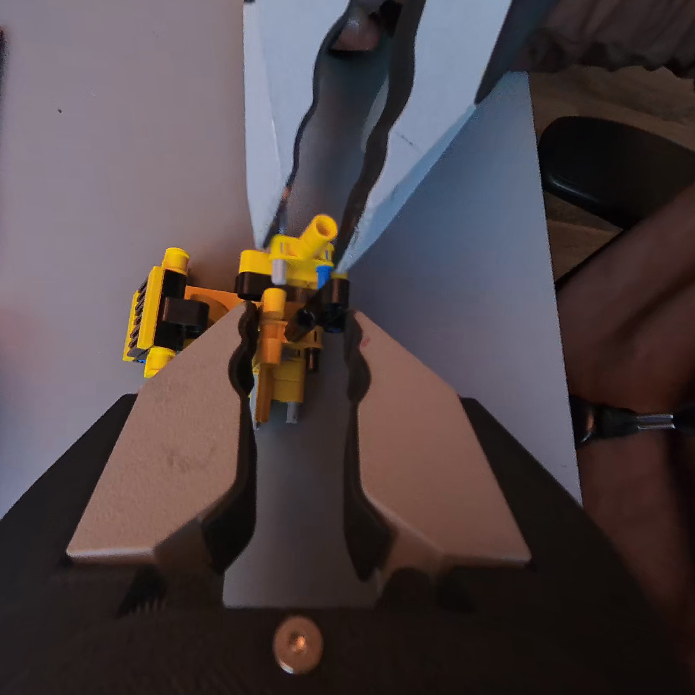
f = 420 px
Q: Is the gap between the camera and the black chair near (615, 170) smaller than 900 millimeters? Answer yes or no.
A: Yes
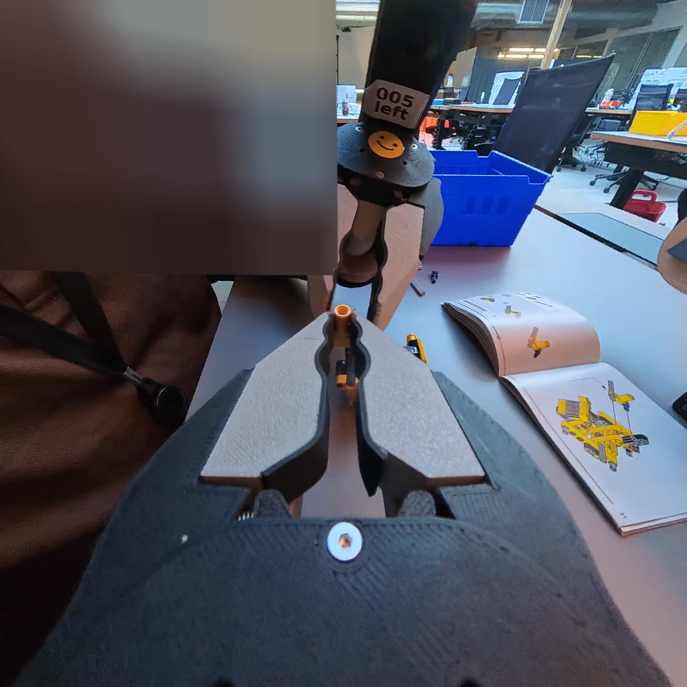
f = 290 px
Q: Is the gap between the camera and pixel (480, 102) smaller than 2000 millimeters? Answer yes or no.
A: No
